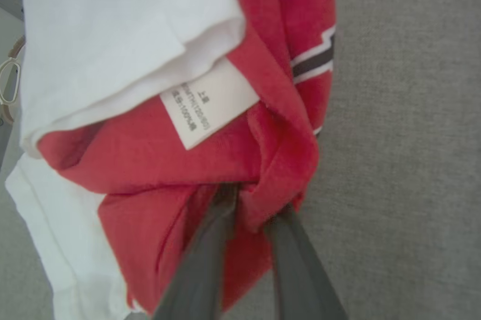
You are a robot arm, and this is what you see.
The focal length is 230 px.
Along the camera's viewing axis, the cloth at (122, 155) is 3.6 in out.
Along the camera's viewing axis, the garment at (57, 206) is 5.1 in out.
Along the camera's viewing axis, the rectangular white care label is 3.1 in out.
